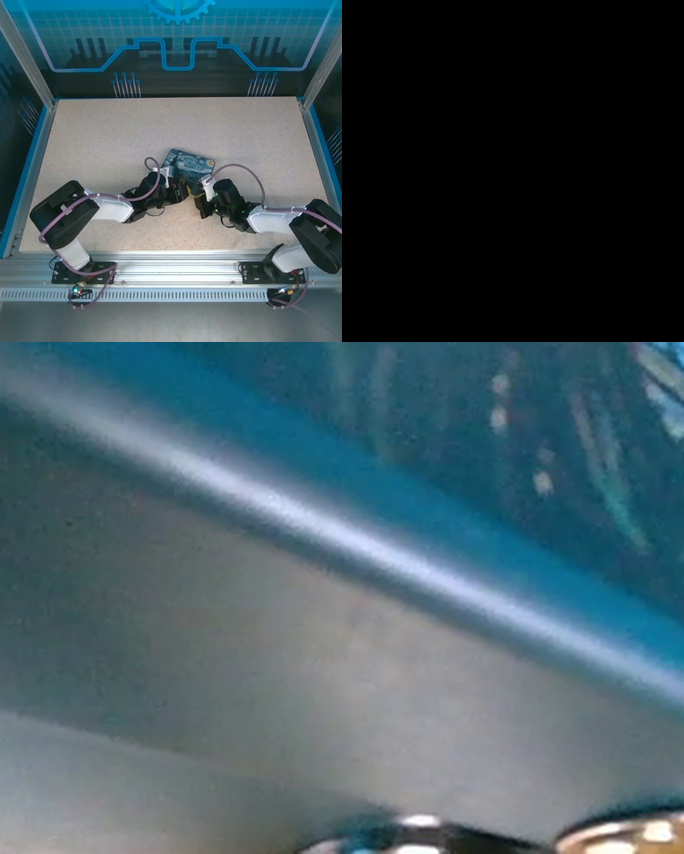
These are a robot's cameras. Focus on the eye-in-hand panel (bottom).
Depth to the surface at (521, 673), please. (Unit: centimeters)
4.6 cm
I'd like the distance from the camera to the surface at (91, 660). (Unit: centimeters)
4.5 cm
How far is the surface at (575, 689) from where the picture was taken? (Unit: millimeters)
47 mm
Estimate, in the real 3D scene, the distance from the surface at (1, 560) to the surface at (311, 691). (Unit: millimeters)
15 mm
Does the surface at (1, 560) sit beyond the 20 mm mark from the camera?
yes
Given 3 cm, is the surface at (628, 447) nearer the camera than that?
no
